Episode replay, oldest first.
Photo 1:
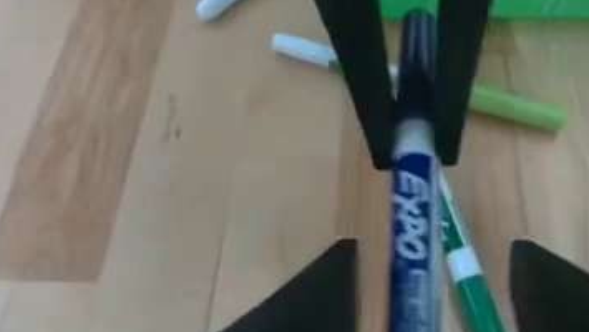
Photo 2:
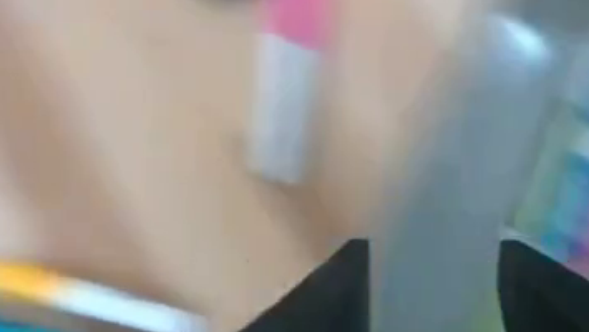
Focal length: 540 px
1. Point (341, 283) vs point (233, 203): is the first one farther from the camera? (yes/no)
No.
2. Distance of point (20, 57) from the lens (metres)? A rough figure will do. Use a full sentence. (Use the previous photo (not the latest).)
From the look of it, point (20, 57) is 0.27 meters from the camera.
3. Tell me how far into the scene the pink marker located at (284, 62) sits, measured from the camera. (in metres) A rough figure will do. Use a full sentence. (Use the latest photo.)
The pink marker located at (284, 62) lies at roughly 0.21 meters from the camera.
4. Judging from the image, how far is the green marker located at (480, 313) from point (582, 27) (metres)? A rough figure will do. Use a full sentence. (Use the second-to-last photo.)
The real-world distance between the green marker located at (480, 313) and point (582, 27) is approximately 0.16 meters.
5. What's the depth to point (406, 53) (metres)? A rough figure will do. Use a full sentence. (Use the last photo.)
The range from the camera to point (406, 53) is 0.20 meters.
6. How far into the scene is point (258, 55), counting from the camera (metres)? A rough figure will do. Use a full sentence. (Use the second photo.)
The z-distance from the camera to point (258, 55) is 0.21 meters.
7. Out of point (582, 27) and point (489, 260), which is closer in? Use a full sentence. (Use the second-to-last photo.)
Looking at point (582, 27) and point (489, 260), what sits nearer the lens is point (489, 260).
